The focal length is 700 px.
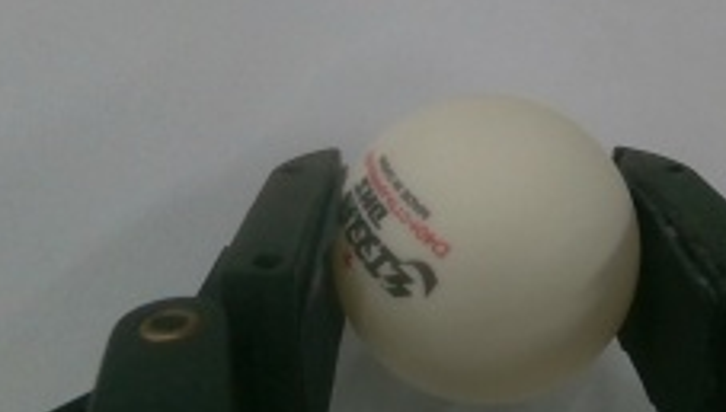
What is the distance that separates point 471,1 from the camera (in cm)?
14.3

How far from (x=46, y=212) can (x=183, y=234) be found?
0.023 metres

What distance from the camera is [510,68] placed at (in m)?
0.138

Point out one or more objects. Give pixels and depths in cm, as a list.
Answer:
- white ball (484, 250): 6.3 cm

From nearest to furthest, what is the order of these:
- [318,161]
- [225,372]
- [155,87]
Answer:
[225,372], [318,161], [155,87]

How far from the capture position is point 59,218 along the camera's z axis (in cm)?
11.8

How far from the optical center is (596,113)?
135 millimetres

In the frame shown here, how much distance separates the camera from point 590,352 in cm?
7.4

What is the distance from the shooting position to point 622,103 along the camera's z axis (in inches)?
5.39

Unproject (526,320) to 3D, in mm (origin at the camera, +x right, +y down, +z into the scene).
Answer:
(15, 11, 65)

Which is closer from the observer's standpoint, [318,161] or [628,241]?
[628,241]

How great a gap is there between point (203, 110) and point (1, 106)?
0.113ft

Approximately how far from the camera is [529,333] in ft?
0.217

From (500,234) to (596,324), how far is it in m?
0.016

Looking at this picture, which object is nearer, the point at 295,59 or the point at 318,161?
the point at 318,161

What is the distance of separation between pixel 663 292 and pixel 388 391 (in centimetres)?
5.1

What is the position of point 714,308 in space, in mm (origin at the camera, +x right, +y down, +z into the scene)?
(34, 10, 65)

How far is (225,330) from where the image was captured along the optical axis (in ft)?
0.224
